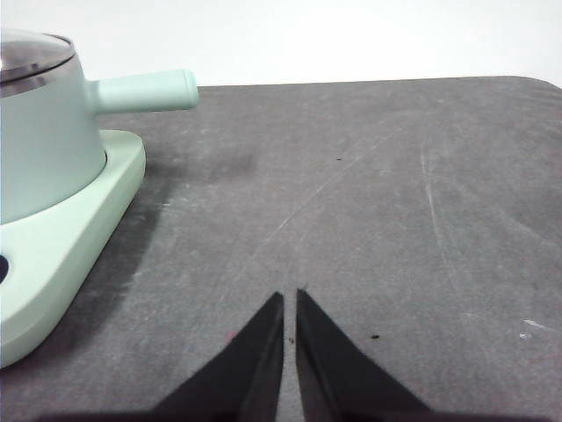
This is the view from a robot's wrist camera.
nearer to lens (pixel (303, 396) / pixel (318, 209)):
pixel (303, 396)
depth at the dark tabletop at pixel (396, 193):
397 mm
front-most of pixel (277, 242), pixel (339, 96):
pixel (277, 242)
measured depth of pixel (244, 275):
304 mm
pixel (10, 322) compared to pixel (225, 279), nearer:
pixel (10, 322)
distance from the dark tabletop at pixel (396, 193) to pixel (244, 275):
182 mm
